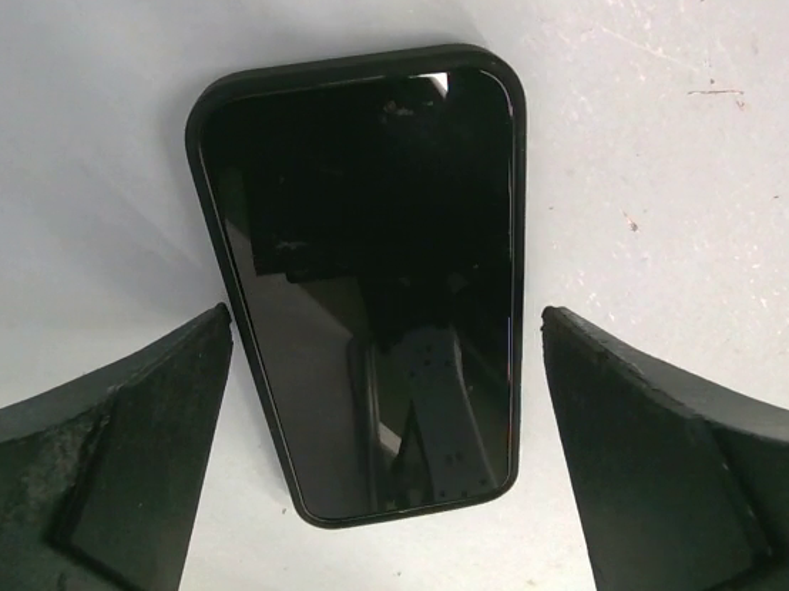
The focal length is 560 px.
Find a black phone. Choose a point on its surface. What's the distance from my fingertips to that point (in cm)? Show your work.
Where the fingertips would meet: at (385, 320), depth ≈ 14.9 cm
Black phone: at (361, 178), depth ≈ 13.1 cm
Ahead = object depth - fingertip depth = 13.1 - 14.9 = -1.8 cm
Right of the fingertips ≈ -0.6 cm
Down from the fingertips ≈ -3.5 cm
Total distance = √(ahead² + right² + down²) = √((-1.8)² + (-0.6)² + (-3.5)²) = 4.0 cm
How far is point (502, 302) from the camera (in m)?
0.155
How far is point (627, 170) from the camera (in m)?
0.146
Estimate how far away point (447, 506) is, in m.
0.198
